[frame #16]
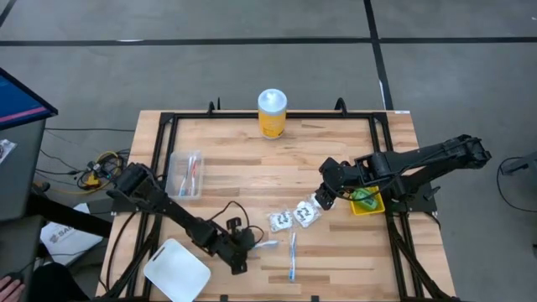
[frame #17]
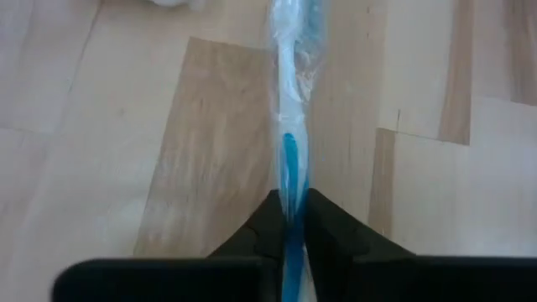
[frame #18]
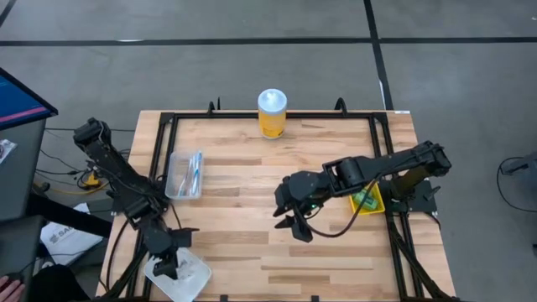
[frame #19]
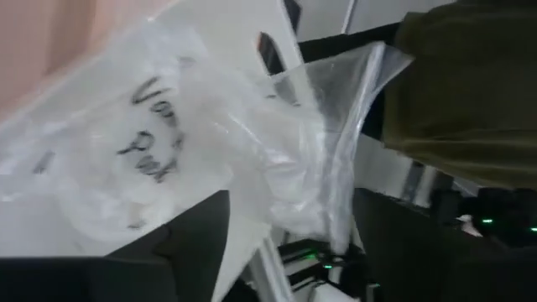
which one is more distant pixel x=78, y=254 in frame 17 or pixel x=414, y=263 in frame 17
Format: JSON {"estimate": "pixel x=78, y=254 in frame 17"}
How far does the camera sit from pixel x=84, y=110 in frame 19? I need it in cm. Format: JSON {"estimate_cm": 15.1}
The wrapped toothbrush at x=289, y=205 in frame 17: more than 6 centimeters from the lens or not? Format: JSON {"estimate": true}
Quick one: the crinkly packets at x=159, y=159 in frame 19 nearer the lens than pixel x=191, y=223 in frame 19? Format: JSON {"estimate": false}
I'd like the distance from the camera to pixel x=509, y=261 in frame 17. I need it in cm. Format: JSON {"estimate_cm": 3.5}
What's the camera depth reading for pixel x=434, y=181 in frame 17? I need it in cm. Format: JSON {"estimate_cm": 9.2}
